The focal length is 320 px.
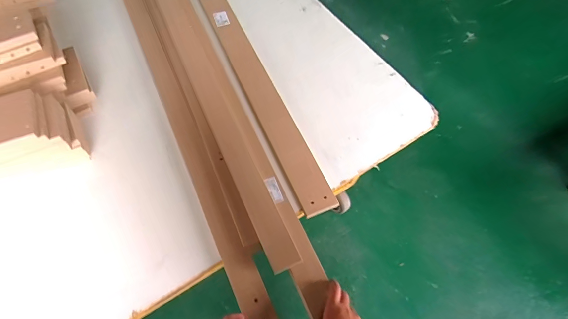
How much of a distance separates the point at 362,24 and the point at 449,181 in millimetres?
1043

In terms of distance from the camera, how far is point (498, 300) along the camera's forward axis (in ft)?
4.091

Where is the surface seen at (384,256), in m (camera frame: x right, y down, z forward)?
(0.398, 0.389, 1.308)

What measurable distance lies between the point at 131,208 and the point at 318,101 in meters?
0.526

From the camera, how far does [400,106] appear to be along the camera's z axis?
33.07 inches

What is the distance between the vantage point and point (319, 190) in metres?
0.714

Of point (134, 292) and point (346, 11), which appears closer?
point (134, 292)

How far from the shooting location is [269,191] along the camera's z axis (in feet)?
2.259

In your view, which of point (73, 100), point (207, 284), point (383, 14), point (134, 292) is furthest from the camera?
point (383, 14)

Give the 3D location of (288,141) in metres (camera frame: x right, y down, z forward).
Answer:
(0.010, -0.044, 0.772)

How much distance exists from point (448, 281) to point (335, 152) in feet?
2.854

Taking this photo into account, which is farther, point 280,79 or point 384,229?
point 384,229

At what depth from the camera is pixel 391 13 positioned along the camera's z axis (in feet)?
6.152

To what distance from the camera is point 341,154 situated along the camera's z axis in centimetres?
77.5

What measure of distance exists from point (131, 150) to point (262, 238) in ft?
1.273

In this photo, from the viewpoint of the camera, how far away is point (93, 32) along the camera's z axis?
0.894m

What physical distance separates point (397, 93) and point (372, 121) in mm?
110

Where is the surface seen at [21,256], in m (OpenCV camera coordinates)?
(-0.553, 0.205, 0.621)

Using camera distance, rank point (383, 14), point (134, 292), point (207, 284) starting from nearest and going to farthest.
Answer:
point (134, 292), point (207, 284), point (383, 14)

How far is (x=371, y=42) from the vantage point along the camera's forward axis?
1.872 metres

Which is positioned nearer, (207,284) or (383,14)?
(207,284)

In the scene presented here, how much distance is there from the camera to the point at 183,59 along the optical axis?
0.827 meters

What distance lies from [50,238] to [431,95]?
1612 millimetres
